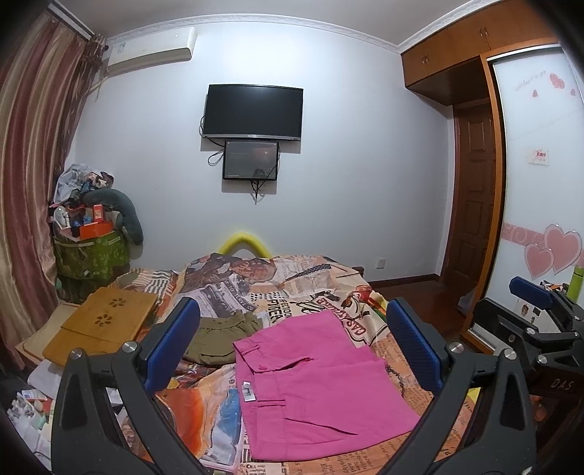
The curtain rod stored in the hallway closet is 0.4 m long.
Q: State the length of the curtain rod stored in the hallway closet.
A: 0.4 m
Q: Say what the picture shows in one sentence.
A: A gripper's view of a bedroom with clothes or cloth laid out on a patterned bed.
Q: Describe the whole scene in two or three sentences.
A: A bedroom with pale walls is seen past dark gripper parts at the sides of the view. Pink cloth and an olive-green cloth lie on a patterned bed cover, with a wall-mounted screen and an air conditioner above. A long curtain hangs on the left, and a wooden door stands on the right beyond a wood-framed panel decorated with pink hearts.
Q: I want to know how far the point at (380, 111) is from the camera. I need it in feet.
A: about 5.6 feet
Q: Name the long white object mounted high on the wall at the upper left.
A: An air conditioner
